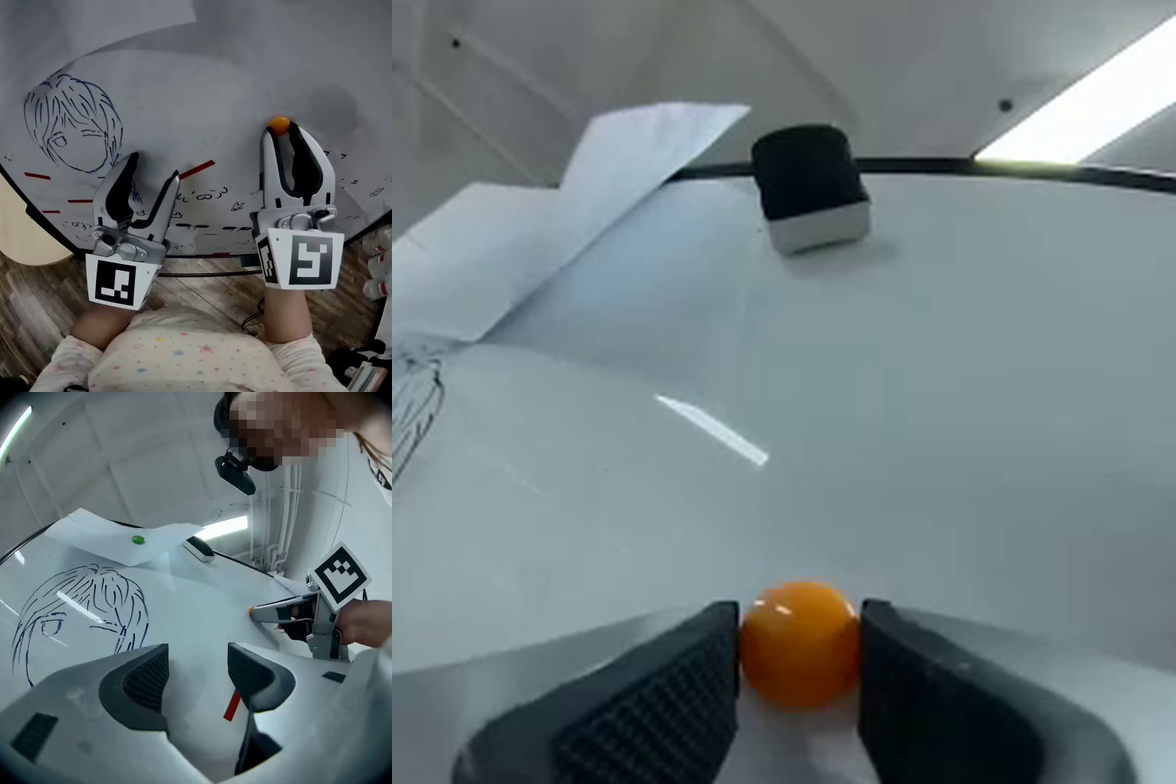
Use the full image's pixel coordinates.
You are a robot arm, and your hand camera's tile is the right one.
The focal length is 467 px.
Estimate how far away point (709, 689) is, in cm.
8.9
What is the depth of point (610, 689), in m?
0.060
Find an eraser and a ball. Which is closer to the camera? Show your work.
Eraser: at (811, 180), depth ≈ 22.8 cm
Ball: at (805, 649), depth ≈ 10.4 cm
Compare the depths: 10.4 < 22.8
Closer to the camera: ball
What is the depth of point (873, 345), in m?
0.179
